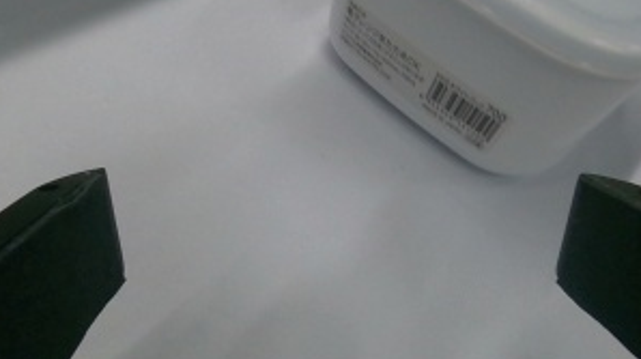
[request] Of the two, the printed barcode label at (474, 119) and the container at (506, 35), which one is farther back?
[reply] The printed barcode label
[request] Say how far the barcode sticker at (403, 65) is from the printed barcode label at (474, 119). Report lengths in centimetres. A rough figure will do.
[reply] 3cm
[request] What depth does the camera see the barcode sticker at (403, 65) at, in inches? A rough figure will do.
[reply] 6in
